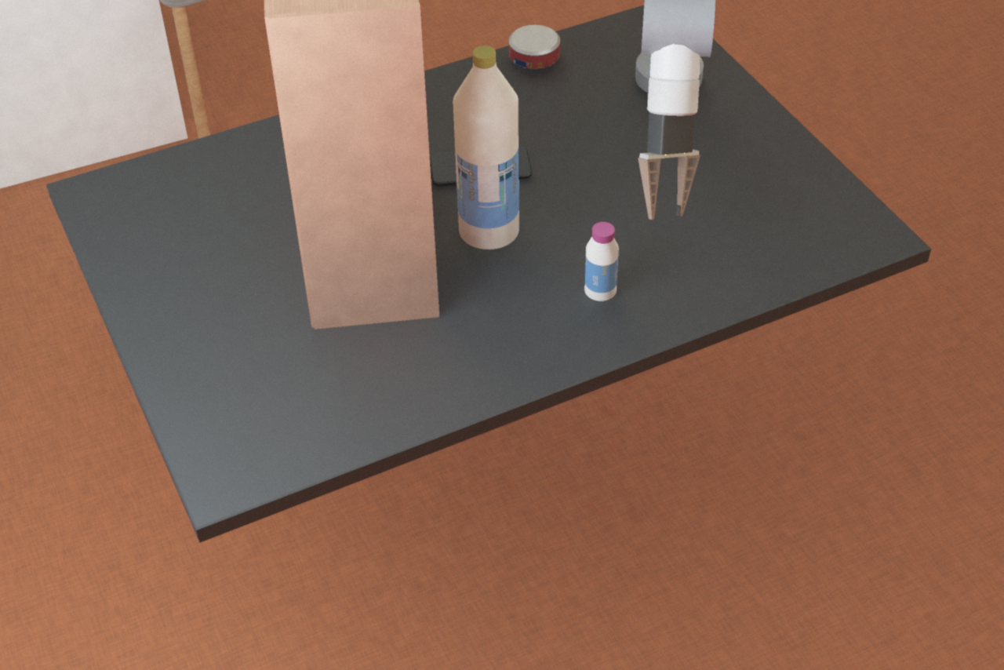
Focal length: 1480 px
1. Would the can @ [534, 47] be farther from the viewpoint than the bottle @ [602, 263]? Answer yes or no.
yes
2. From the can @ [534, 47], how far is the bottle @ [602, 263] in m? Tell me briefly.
0.56 meters or so.
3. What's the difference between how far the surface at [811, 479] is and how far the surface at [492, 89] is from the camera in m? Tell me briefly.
It's 0.86 meters farther away.
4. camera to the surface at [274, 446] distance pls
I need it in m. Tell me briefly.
About 1.89 meters from the camera.
